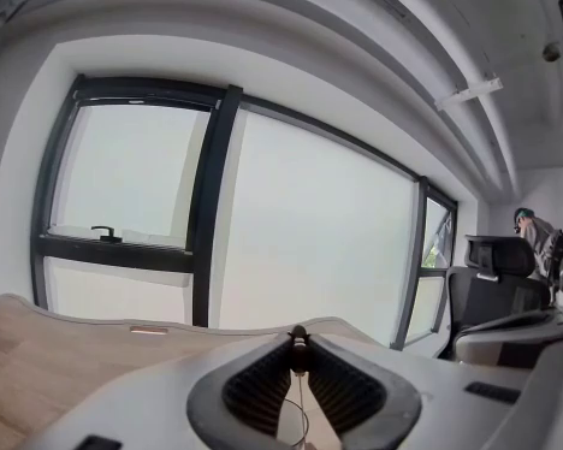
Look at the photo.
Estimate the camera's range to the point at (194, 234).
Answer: The depth is 30.9 inches.
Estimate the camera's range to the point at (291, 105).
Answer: The depth is 38.0 inches.
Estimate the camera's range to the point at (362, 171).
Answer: The depth is 48.4 inches.
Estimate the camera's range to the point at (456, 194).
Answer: The depth is 59.4 inches.
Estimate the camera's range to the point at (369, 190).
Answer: The depth is 49.1 inches.
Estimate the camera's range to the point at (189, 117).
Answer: The depth is 33.3 inches.
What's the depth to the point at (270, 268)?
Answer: 38.7 inches or so.
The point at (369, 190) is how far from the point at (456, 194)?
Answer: About 51.5 inches, straight-line.
